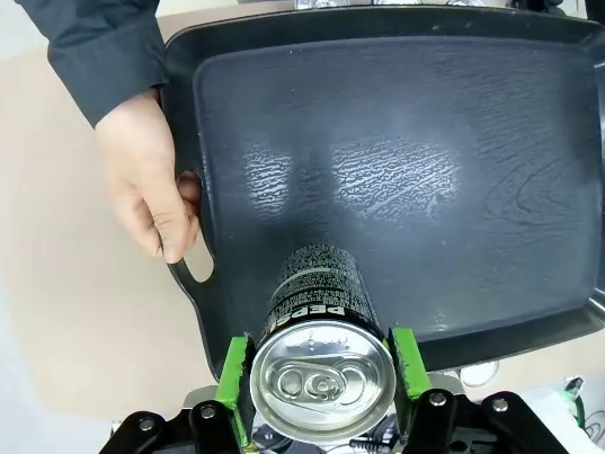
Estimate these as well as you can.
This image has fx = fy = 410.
1. Pick the farther one: the tray @ (438, 171) or the surface at (495, 437). (Use "skip" if it's out of view.)
tray @ (438, 171)
